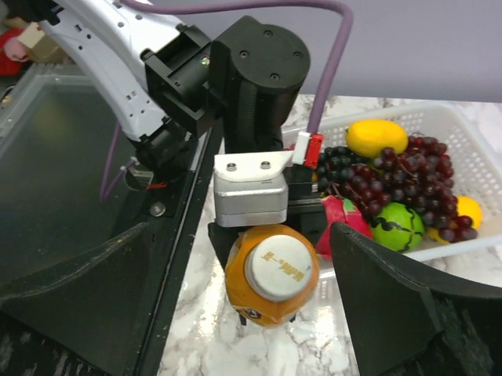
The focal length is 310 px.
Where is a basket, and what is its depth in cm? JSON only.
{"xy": [476, 162], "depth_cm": 48.6}
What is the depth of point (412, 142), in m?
0.535
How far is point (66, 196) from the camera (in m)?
0.636
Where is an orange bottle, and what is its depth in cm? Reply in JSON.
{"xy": [272, 266], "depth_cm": 14.4}
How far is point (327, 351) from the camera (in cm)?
44.7
